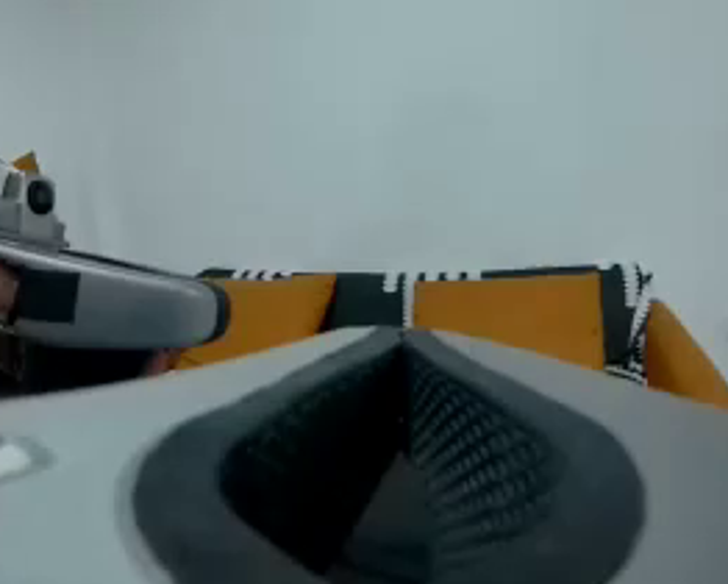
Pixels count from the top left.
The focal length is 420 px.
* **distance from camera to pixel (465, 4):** 108.2 centimetres
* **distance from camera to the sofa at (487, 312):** 123.2 centimetres
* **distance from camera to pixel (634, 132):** 108.2 centimetres
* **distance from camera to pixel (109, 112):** 160.4 centimetres
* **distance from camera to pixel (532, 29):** 105.4 centimetres
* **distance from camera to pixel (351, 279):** 148.9 centimetres
